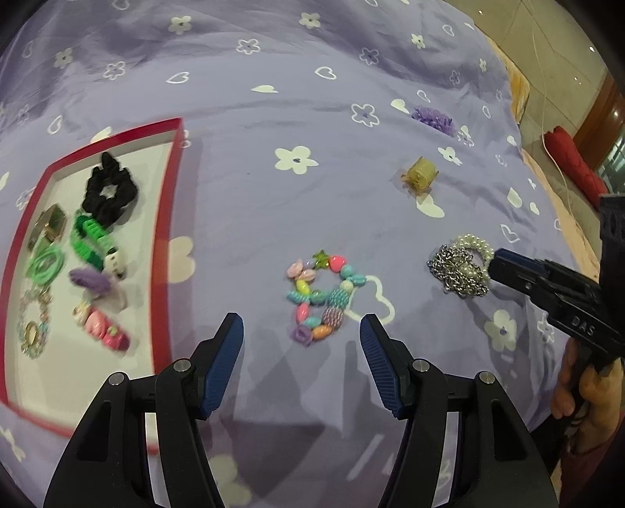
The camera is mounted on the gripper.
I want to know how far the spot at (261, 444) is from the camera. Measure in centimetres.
I'd estimate 10.2cm.
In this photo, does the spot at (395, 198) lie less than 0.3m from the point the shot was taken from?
yep
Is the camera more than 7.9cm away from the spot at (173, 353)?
yep
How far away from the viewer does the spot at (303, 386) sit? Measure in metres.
Roughly 0.127m from the viewpoint.
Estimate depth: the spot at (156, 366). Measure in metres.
It's about 0.099m away.
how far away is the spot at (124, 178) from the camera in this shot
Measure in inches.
Around 6.7in.
